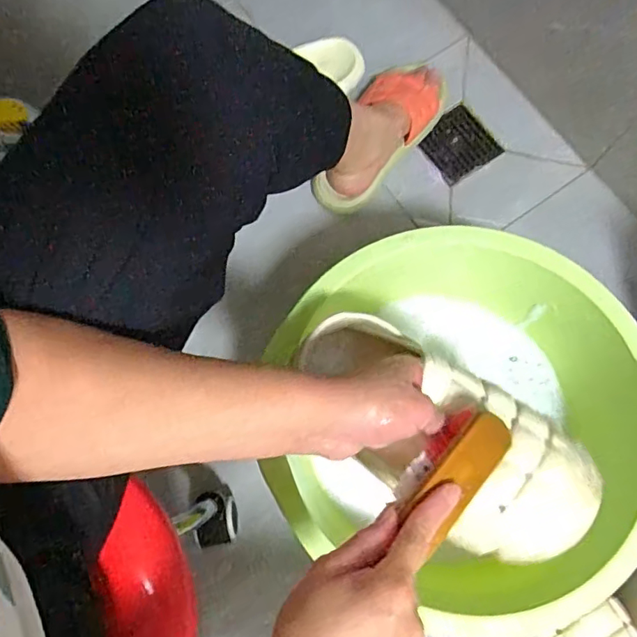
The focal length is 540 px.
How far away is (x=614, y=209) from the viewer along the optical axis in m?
0.74

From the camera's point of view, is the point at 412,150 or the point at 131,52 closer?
the point at 131,52

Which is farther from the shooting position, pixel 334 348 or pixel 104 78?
pixel 334 348

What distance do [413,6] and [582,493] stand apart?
29.94 inches

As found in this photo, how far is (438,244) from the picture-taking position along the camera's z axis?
0.54m

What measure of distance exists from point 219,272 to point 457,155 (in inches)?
19.37

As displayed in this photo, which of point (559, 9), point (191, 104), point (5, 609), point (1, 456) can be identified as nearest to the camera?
point (5, 609)

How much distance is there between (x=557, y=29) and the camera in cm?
64.8

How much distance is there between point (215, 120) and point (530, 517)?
0.35 metres

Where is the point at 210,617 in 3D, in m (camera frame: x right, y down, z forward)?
(-0.121, 0.335, 0.601)

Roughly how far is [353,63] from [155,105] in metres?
0.50

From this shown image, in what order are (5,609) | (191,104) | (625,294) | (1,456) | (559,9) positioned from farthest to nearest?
(625,294)
(559,9)
(191,104)
(1,456)
(5,609)

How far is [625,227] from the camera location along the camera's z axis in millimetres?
738

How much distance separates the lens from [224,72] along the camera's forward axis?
0.35m

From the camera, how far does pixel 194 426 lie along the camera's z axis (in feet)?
1.03

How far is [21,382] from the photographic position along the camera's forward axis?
270mm

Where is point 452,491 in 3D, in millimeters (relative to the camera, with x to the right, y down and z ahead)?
(88, 113, 349)

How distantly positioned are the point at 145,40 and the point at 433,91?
552 mm

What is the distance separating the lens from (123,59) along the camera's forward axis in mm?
315

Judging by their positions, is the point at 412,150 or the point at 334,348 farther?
the point at 412,150

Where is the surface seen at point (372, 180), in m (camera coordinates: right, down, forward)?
(0.071, -0.180, 0.701)

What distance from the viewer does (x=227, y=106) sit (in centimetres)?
36.0

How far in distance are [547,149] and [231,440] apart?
67.4cm
